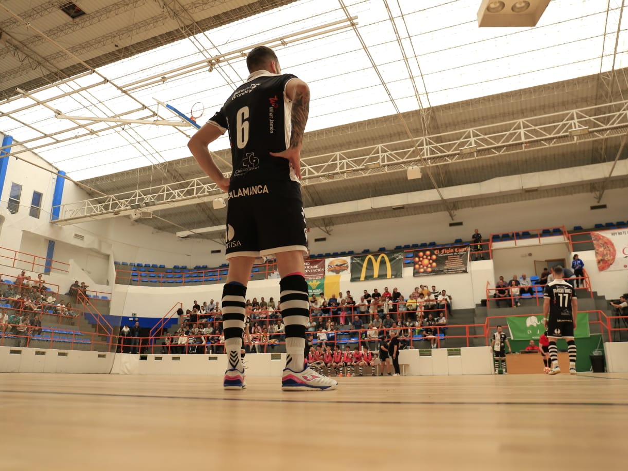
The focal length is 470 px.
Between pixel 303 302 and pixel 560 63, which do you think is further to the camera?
pixel 560 63

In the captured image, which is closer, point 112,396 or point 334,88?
point 112,396

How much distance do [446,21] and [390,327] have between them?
8800 millimetres

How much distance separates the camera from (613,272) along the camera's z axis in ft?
48.3

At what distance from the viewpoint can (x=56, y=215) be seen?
20376 mm

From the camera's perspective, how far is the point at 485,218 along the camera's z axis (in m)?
20.0

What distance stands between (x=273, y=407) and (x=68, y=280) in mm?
20706

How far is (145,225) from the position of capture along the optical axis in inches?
962

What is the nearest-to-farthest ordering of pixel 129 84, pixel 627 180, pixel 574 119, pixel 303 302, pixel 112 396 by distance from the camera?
pixel 112 396 < pixel 303 302 < pixel 129 84 < pixel 574 119 < pixel 627 180

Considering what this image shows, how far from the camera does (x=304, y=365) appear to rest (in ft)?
7.06

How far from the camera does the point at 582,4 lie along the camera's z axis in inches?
473

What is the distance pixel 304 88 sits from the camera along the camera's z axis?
8.49 ft

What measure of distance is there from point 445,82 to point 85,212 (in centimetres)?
1613

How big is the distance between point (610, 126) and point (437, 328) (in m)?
7.13

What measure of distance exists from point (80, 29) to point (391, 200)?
11.8m

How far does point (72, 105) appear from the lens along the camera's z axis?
54.1ft

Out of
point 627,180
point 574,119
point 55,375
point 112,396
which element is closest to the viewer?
point 112,396

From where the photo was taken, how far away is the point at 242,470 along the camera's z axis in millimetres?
340

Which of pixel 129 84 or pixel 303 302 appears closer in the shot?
pixel 303 302

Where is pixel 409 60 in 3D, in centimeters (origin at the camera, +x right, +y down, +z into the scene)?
(285, -520, 1391)

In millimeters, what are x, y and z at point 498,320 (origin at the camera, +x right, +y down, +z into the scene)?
(5188, 2401, 13099)

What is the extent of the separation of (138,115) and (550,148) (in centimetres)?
1486

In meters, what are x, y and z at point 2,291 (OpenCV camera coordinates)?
(-9.15, 1.63, 13.85)
